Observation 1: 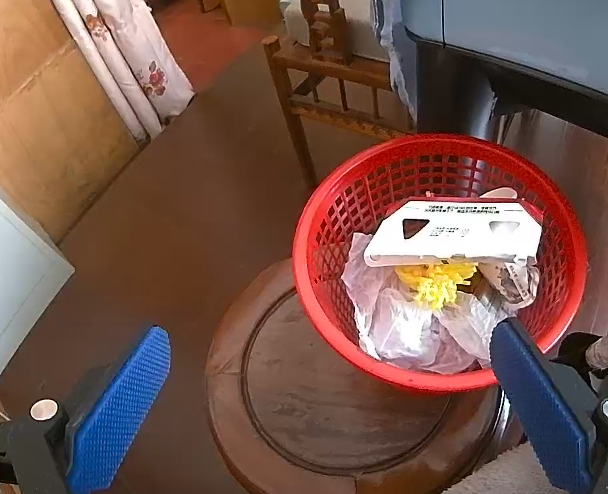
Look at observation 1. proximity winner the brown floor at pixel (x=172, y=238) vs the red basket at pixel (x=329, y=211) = red basket
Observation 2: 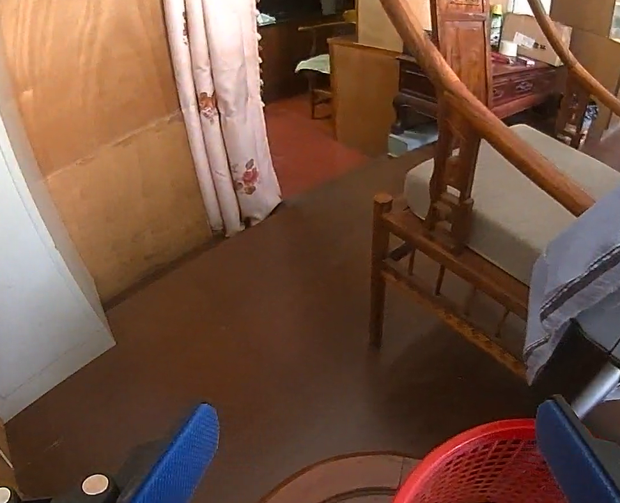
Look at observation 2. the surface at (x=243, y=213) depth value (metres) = 1.614
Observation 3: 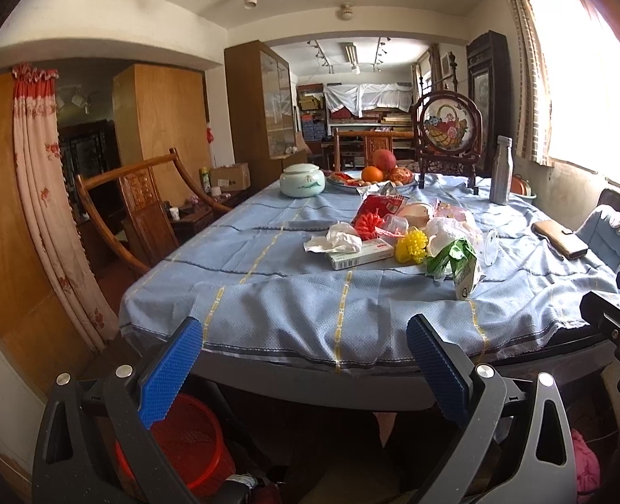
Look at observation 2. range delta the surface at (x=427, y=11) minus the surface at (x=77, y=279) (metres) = 0.727
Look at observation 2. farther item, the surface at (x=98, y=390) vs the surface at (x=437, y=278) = surface at (x=98, y=390)
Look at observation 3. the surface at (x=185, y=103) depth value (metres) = 1.909
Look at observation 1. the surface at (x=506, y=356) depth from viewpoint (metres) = 0.096
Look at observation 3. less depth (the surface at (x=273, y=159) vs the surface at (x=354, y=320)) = surface at (x=354, y=320)
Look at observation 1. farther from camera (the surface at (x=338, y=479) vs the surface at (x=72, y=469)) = surface at (x=338, y=479)
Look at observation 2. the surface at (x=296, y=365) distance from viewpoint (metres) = 0.987
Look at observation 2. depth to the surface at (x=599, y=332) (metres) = 0.194
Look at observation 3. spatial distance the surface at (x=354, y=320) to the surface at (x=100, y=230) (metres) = 0.759
